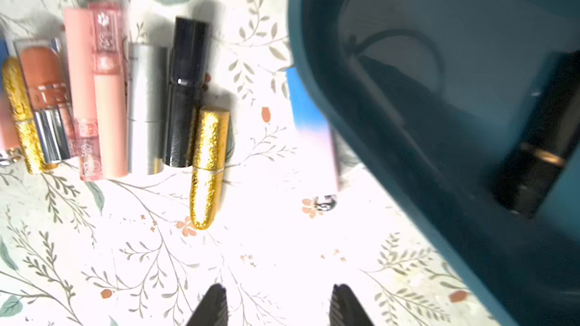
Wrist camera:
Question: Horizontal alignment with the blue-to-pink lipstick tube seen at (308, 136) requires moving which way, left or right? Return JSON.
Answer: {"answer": "right"}

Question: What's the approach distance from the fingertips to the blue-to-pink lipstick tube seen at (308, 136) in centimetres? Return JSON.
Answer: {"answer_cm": 9}

